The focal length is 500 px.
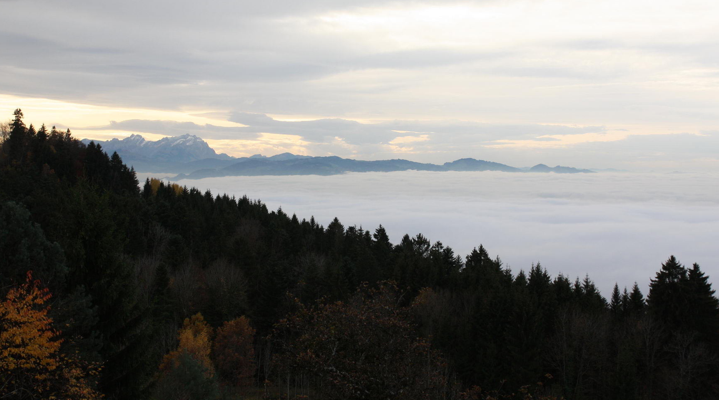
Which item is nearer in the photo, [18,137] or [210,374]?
[210,374]

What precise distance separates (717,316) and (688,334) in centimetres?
481

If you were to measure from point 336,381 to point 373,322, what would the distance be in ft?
5.05

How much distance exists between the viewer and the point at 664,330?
42878 millimetres

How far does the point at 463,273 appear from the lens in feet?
199

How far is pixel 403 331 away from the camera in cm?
1078

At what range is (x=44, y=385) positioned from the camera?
39.4ft

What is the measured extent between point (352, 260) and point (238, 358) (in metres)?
35.5

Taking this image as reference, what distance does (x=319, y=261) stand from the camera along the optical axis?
63694 mm

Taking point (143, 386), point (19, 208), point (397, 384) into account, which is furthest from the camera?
point (19, 208)

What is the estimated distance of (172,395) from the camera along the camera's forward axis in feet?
57.0

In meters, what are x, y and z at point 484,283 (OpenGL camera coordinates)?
(13.35, -8.89, -53.60)

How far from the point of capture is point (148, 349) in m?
17.3

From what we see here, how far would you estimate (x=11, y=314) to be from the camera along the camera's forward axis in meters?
12.0

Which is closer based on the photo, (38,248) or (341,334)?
(341,334)

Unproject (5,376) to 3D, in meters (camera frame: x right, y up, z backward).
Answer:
(-8.24, -4.11, -11.65)

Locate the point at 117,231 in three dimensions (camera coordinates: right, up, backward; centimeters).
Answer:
(-924, -122, -1912)

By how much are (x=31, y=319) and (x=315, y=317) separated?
7.14 metres

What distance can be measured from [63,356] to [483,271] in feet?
171

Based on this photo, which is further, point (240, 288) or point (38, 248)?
point (240, 288)

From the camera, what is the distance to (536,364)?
122 feet

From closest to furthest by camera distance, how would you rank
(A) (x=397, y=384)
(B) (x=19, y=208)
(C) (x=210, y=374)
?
(A) (x=397, y=384), (C) (x=210, y=374), (B) (x=19, y=208)

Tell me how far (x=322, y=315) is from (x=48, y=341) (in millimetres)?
7878
